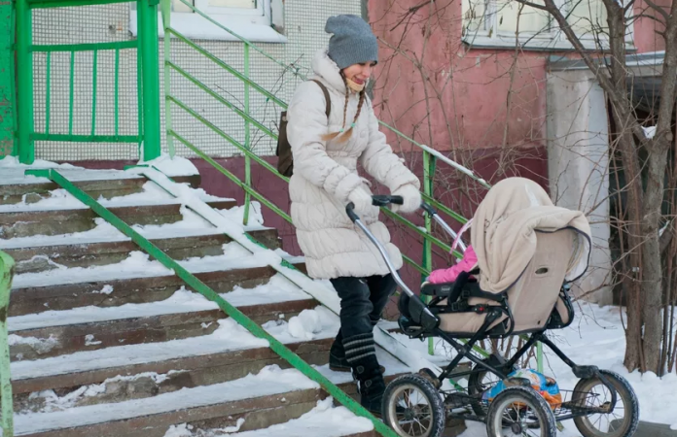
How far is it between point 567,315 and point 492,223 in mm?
614

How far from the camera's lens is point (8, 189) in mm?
5648

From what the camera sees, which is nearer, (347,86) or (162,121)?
(347,86)

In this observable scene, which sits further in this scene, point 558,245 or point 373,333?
point 373,333

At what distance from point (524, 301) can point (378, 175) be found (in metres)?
1.03

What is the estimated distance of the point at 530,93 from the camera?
9.76 meters

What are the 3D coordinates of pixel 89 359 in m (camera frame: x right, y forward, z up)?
(-1.16, 4.44, -0.66)

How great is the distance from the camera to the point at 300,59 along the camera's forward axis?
26.9 feet

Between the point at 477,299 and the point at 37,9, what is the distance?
4.19 m

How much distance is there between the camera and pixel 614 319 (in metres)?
8.96

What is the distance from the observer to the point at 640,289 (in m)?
6.39

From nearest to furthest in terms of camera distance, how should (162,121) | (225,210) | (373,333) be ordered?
(373,333) → (225,210) → (162,121)

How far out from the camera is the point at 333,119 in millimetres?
4617

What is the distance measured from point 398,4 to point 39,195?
13.3 ft

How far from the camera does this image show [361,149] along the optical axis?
4.80 metres

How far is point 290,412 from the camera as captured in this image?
4.48 meters

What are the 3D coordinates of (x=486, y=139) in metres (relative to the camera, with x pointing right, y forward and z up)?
(1.45, 9.34, 0.78)

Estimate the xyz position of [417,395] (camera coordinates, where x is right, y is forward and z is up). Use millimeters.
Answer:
(371, 4465, -830)

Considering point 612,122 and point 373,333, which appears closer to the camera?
point 373,333

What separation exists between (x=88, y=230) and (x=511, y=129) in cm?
514

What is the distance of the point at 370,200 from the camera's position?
4.37m

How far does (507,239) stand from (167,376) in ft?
5.59

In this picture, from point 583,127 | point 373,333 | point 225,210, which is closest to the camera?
point 373,333
